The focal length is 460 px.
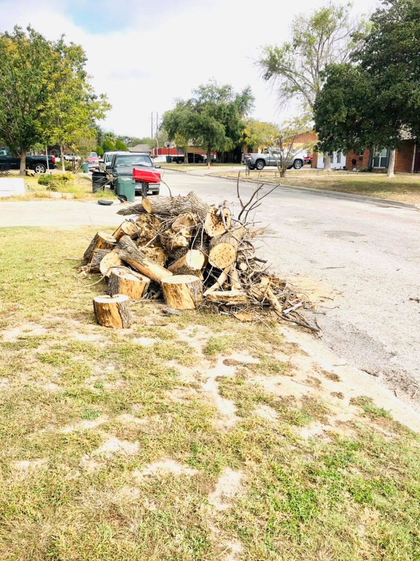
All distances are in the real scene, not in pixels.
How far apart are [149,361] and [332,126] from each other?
62.3 feet

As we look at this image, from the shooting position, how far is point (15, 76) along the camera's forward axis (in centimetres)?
2495

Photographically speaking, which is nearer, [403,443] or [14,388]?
[403,443]

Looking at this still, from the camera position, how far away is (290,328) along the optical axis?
4.88 metres

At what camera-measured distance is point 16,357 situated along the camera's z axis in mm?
3907

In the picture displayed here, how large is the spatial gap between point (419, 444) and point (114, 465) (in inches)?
72.6

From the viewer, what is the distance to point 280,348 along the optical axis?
4253mm

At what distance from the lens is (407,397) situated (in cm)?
347

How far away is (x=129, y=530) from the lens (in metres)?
2.13

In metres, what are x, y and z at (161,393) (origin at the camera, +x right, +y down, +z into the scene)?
(-0.35, 0.82, 3.34)

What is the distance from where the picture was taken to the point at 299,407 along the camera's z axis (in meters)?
3.20

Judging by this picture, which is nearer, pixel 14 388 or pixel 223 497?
pixel 223 497

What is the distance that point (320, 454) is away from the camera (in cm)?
269

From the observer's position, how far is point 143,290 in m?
5.51

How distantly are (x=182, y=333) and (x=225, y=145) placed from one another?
171 ft

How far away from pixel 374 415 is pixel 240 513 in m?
1.35

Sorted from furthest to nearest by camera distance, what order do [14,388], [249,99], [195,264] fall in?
[249,99], [195,264], [14,388]

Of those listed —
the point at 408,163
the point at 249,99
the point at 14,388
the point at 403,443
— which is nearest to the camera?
the point at 403,443

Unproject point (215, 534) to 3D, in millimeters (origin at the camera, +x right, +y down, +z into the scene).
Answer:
(24, 1180, 2125)

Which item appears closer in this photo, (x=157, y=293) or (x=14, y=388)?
(x=14, y=388)

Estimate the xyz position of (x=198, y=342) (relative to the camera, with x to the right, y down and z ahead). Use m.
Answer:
(-0.11, 0.59, 4.34)

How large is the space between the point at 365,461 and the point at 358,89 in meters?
19.2

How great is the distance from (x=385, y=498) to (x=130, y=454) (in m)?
1.40
